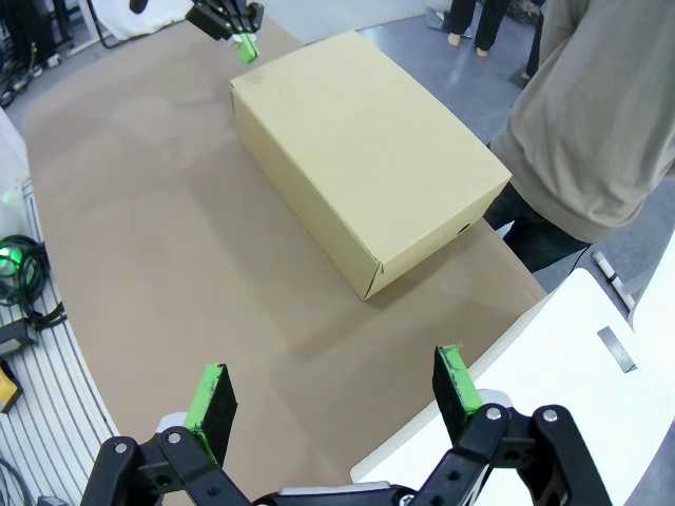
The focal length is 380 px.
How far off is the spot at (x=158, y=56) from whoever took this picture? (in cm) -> Looks like 66.8 cm.
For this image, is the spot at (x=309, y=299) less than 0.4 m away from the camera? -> no
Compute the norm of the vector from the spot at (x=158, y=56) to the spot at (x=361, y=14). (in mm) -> About 2130 mm apart.
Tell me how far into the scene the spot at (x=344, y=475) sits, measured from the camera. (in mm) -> Roughly 395 mm from the viewpoint.
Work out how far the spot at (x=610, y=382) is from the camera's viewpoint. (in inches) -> Somewhere near 14.1 in.
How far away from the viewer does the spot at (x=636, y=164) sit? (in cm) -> Depth: 46.4 cm.
